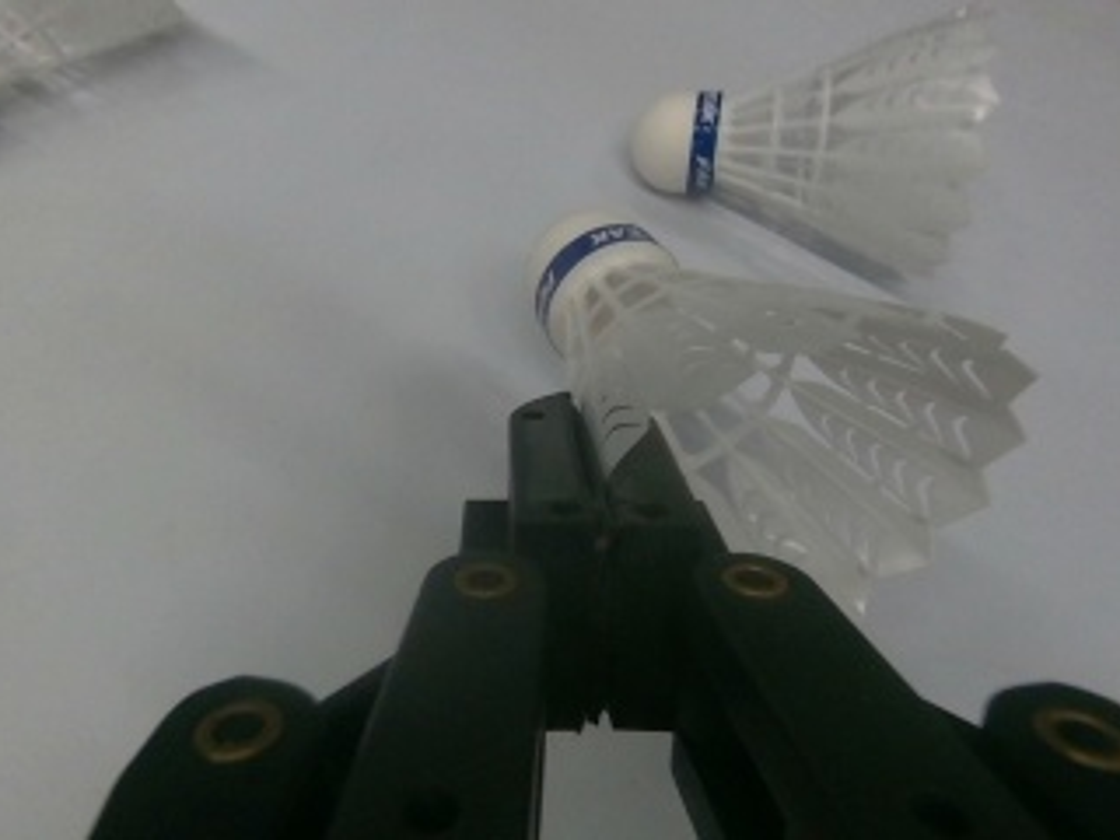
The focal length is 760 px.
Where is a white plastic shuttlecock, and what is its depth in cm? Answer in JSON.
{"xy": [824, 393], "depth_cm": 12.8}
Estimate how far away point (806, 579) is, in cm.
7.3
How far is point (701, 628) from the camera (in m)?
0.069
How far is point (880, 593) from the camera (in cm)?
17.0
